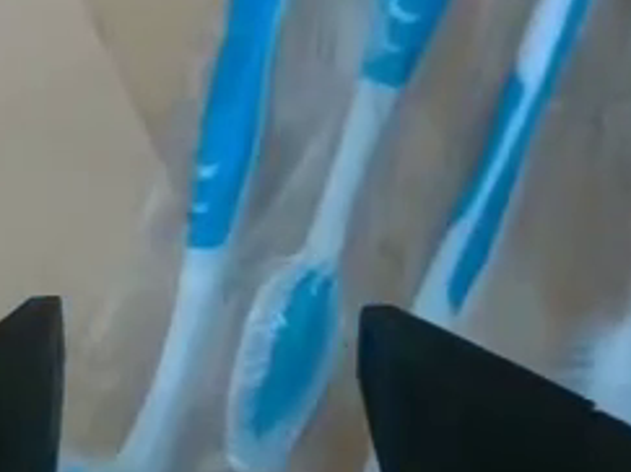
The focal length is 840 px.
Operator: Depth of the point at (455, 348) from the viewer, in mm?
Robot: 95 mm.
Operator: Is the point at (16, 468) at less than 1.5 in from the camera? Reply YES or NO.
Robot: NO
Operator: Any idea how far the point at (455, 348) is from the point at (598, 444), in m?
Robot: Around 0.022 m, point to point.
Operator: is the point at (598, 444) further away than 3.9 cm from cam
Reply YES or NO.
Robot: YES
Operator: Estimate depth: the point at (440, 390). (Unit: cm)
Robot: Around 8.9 cm.
